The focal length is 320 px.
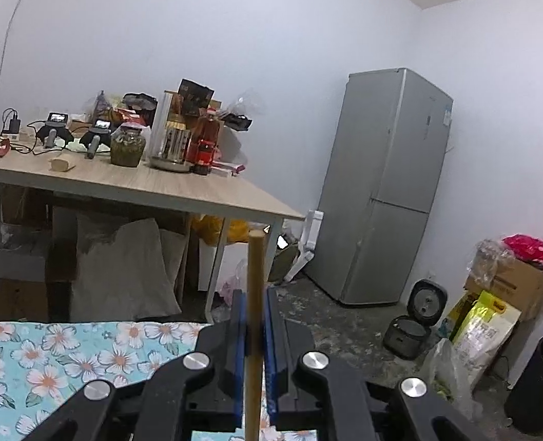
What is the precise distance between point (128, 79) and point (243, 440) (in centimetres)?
202.6

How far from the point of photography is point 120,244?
4.029 feet

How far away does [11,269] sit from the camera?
0.782 metres

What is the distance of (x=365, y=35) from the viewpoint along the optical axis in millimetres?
2238

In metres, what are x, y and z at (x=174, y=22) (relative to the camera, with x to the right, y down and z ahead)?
(-0.618, -1.321, 1.721)

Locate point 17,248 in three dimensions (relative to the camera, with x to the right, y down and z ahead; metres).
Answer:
(-0.871, 0.094, 0.825)

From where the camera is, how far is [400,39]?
93.00 inches

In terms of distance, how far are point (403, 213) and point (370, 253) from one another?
1.174ft

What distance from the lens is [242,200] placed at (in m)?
0.940

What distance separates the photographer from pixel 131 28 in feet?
5.353

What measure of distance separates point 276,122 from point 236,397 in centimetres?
223.9

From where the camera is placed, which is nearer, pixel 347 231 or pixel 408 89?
pixel 408 89

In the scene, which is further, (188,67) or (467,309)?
(188,67)

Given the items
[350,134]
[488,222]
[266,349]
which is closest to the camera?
[266,349]

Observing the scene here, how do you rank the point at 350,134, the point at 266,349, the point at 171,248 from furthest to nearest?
the point at 350,134
the point at 171,248
the point at 266,349

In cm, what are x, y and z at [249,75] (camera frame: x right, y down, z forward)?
(-13.7, -100.2, 201.0)

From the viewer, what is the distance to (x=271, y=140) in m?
2.211

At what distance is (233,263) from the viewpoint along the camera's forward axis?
1.673m

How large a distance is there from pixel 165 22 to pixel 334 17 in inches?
51.29

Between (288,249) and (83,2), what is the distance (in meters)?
2.228

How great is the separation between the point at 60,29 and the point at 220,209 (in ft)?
6.079

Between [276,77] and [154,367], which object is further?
[276,77]

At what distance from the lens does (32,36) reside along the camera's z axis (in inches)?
54.21
